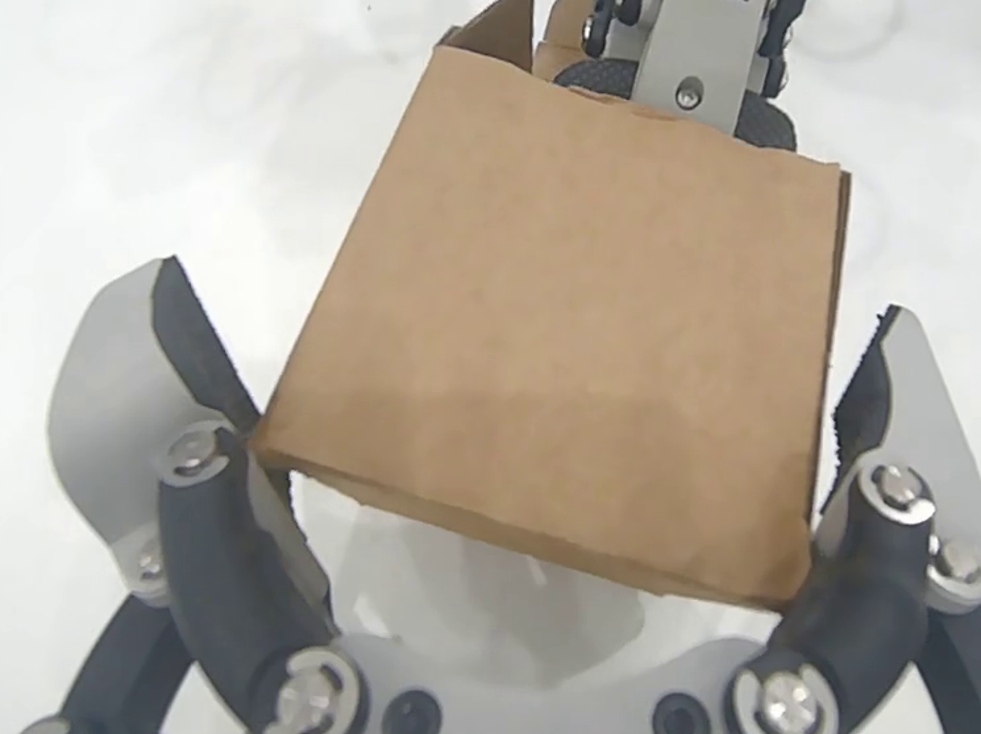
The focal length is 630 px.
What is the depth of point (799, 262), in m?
0.109
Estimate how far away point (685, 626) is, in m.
0.157
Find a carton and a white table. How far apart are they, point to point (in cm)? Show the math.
Carton: at (591, 258), depth ≈ 10.6 cm
White table: at (15, 126), depth ≈ 19.6 cm
Offset across the image ≈ 18.7 cm
Depth offset = 19.6 - 10.6 = 9.0 cm
Distance = sqrt(offset across the image^2 + depth offset^2) = sqrt(18.7^2 + 9.0^2) = 20.8 cm
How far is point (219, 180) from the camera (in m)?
0.196
